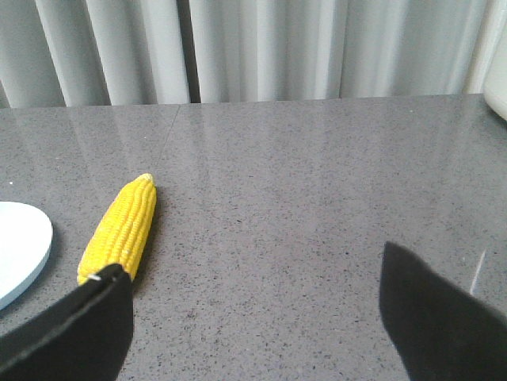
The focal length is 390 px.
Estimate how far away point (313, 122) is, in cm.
66.4
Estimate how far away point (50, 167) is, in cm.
56.5
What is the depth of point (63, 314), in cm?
8.5
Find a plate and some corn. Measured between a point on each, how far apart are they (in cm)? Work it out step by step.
Plate: at (25, 225), depth: about 44.1 cm
Corn: at (119, 240), depth: about 36.5 cm
Offset in the image plane: about 13.0 cm
Depth offset = 44.1 - 36.5 = 7.6 cm
Straight-line distance = sqrt(offset in the image plane^2 + depth offset^2) = sqrt(13.0^2 + 7.6^2) = 15.1 cm
